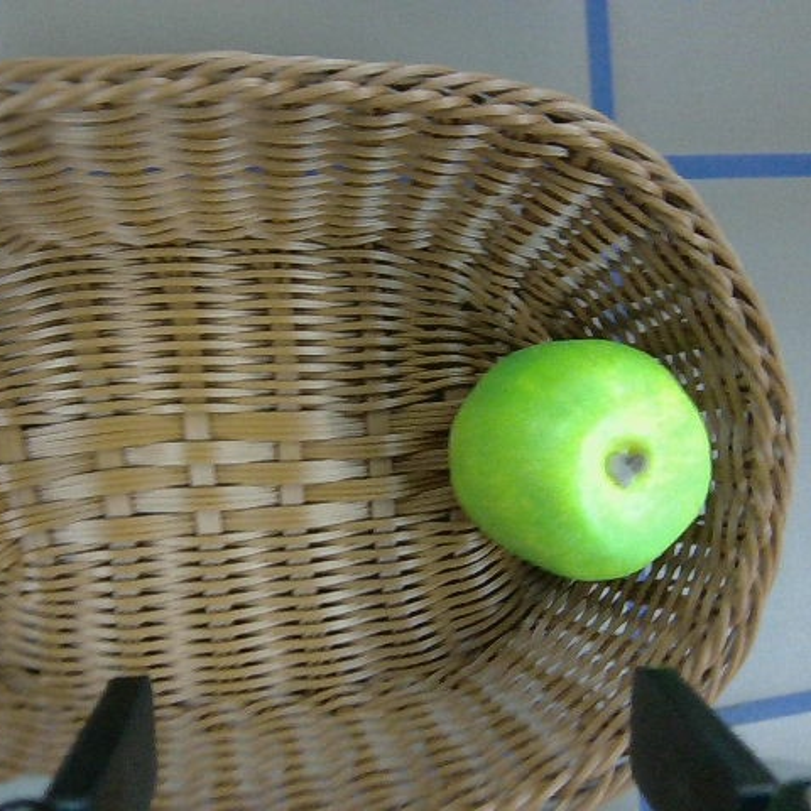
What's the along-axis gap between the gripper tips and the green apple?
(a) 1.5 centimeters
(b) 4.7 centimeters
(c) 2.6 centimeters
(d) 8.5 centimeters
(d) 8.5 centimeters
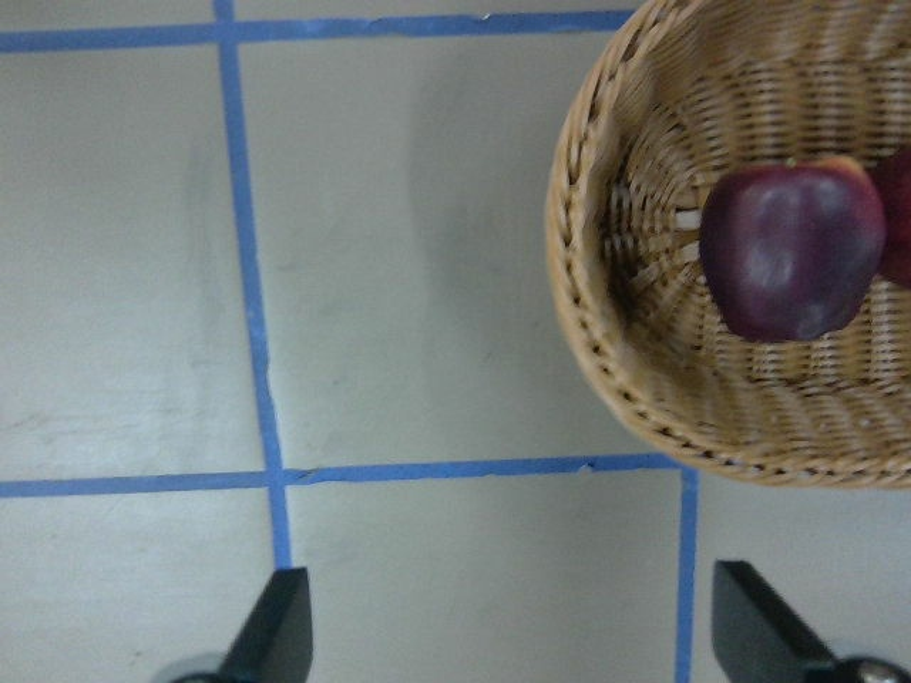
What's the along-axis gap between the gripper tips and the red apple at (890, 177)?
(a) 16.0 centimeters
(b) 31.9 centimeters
(a) 16.0 centimeters
